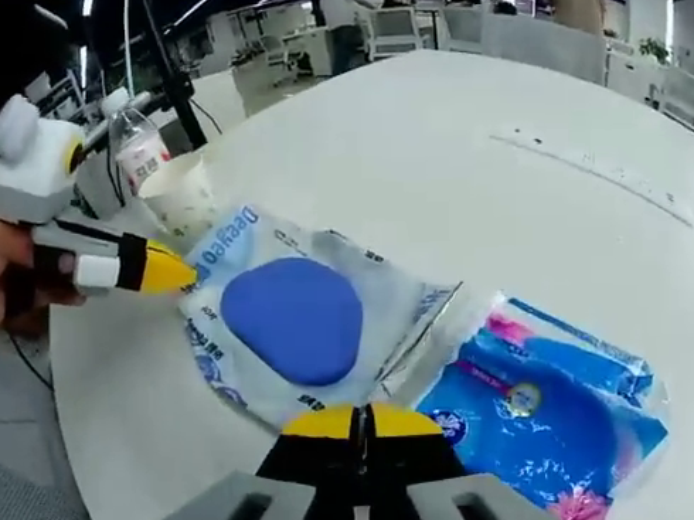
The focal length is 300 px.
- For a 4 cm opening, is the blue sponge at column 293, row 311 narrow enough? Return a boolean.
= false
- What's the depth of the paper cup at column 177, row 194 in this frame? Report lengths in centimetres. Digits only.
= 20.9
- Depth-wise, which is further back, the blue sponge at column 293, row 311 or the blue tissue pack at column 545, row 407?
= blue sponge
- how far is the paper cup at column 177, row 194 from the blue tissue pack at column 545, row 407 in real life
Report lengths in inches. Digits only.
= 11.4
